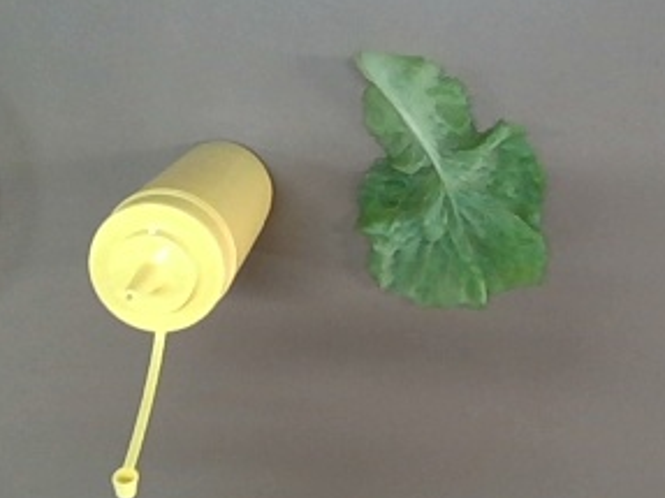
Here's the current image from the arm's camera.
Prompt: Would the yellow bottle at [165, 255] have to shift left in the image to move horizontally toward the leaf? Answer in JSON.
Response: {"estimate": "no"}

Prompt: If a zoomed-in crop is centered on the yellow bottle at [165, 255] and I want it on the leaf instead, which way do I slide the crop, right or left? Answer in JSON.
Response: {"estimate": "right"}

